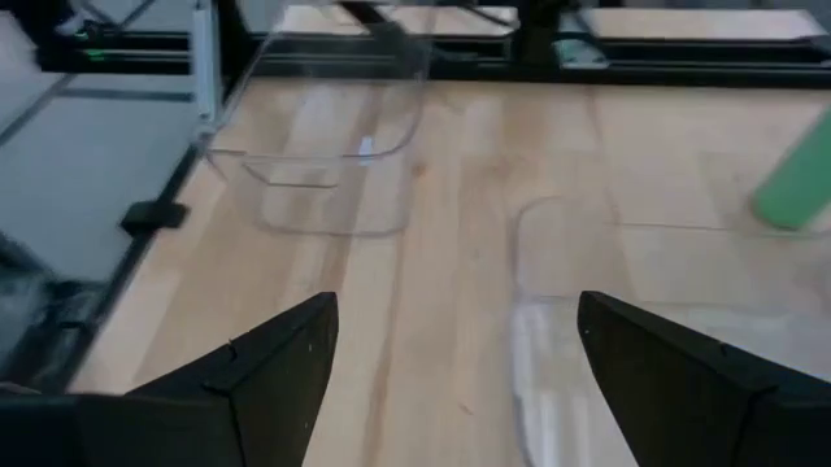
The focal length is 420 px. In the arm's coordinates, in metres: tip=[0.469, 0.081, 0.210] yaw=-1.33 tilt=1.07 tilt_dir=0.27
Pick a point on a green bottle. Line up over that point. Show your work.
Green bottle: pixel (792, 196)
Where the gripper would land: below the picture
Offset right in the picture ≈ 0.296 m
Offset up in the picture ≈ 0.197 m
Picture right, in the arm's axes = (cos(yaw), sin(yaw)) = (cos(-1.33), sin(-1.33)) = (0.238, -0.971)
Picture up, in the arm's axes = (-sin(yaw), cos(yaw)) = (0.971, 0.238)
Move = offset right × picture right + offset up × picture up = 0.296 × (0.238, -0.971) + 0.197 × (0.971, 0.238) = (0.262, -0.241) m
Goal = tip + move = (0.469, 0.081) + (0.262, -0.241) = (0.731, -0.160) m
Distance to move = √(0.262² + (-0.241)²) = 0.356 m
Already lined up (within 0.02 m)? 0.356 ≥ 0.02, so no
